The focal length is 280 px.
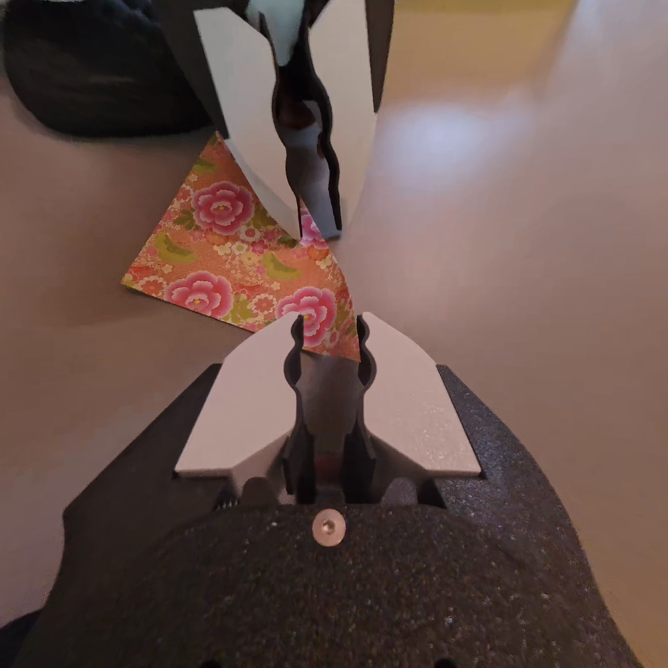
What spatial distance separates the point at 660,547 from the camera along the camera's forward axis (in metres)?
0.140

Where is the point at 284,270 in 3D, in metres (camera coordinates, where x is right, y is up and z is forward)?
(-0.028, 0.036, 0.159)

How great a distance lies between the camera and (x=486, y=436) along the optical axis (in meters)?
0.072

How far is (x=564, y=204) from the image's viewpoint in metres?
0.193

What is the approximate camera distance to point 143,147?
0.172 metres

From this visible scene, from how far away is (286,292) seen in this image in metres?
0.156

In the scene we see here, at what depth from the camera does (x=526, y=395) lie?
0.507 ft

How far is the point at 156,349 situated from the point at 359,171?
0.454 ft

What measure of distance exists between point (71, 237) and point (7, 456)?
0.361 ft

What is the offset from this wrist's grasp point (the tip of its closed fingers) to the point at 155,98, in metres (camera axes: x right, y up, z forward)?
(-0.102, 0.128, 0.018)

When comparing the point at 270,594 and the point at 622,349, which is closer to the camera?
the point at 270,594

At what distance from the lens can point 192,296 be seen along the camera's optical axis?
149 millimetres

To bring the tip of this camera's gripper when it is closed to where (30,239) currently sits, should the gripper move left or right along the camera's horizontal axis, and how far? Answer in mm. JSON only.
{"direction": "left", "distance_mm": 160}

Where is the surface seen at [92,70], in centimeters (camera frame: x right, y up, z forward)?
(-13.6, 14.8, 15.8)

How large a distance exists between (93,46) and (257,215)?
0.438 feet

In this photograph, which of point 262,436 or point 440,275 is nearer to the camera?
point 262,436

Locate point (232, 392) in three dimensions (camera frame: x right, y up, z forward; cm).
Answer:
(-3.0, -1.7, 8.3)

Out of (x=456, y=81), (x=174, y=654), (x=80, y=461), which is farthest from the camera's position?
(x=456, y=81)

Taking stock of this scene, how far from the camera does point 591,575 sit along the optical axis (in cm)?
4.8

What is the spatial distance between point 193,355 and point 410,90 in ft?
0.786

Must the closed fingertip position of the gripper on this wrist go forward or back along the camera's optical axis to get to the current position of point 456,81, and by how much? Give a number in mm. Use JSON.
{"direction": "forward", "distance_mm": 71}

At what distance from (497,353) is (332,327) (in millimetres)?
95

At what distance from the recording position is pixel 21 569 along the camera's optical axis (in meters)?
0.113

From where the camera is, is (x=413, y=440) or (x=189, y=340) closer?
(x=413, y=440)

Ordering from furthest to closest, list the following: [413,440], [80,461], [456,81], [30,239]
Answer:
[456,81] > [30,239] > [80,461] > [413,440]

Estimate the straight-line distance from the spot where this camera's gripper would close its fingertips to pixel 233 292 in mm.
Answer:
55
